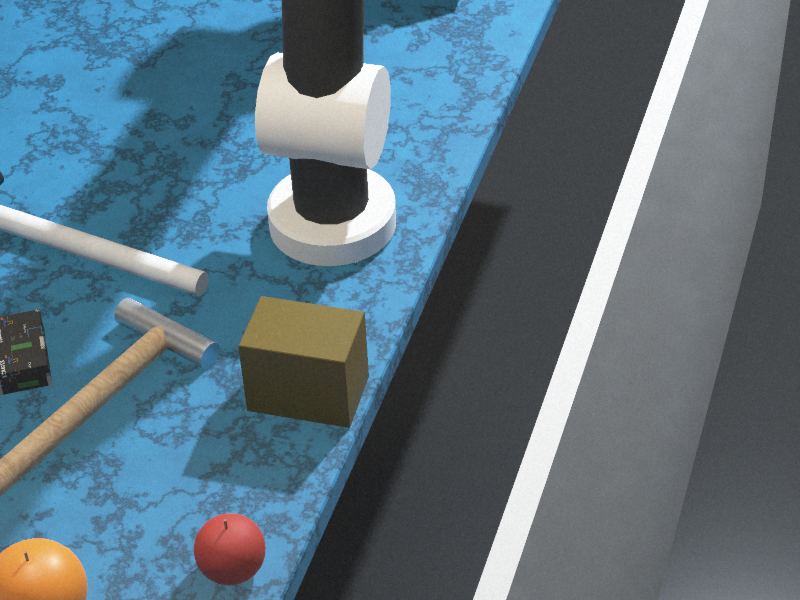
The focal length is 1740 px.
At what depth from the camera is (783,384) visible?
2.684 meters

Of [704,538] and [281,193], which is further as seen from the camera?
[704,538]

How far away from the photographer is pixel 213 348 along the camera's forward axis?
5.354 ft

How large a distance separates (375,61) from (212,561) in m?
0.761

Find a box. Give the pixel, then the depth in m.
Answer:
(304, 361), 1.531 m

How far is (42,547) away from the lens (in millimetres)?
1394

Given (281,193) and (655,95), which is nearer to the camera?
(655,95)

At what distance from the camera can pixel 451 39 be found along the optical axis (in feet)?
6.619

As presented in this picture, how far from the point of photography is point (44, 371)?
1615 millimetres

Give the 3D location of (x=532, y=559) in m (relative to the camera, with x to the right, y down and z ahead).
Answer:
(0.090, 0.175, 1.175)

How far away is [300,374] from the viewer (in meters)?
1.544

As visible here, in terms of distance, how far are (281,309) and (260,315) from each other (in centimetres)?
2.0

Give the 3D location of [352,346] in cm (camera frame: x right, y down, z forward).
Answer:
(-4.2, 4.1, 153.8)

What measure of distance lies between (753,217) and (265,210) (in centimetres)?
127.5

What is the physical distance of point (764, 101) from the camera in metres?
2.576

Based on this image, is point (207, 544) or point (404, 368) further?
point (404, 368)

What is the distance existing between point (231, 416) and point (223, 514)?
0.163 m

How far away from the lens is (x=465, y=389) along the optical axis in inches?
106.25
